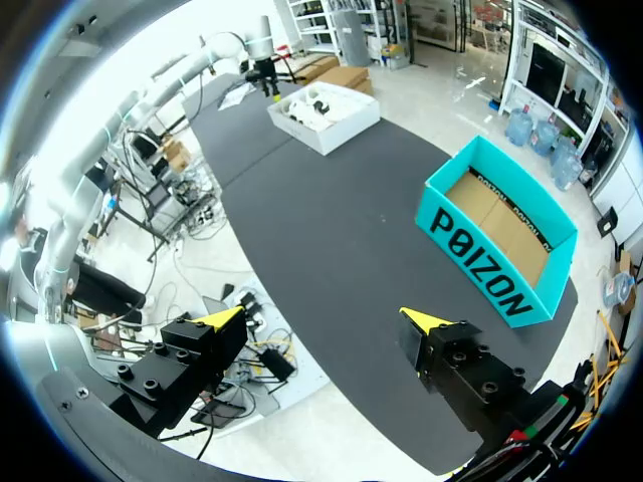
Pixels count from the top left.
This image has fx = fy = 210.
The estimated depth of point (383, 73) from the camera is 2459 mm.
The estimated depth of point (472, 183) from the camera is 517 mm.
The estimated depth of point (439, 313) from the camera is 411 mm.
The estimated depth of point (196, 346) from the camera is 68 mm.
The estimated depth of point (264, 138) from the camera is 842 mm.
